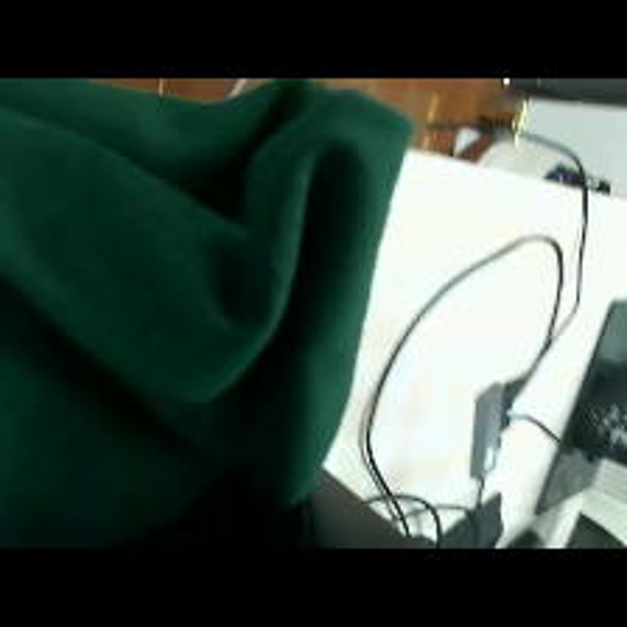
| camera depth of the spot at pixel [589, 398] | 34 in. |
| camera-to-spot at pixel [471, 236] distance | 22 in. |
| measured depth of the spot at pixel [530, 471] | 32 in. |
| the spot at pixel [446, 502] minus the spot at pixel [432, 365] depth | 4 in. |
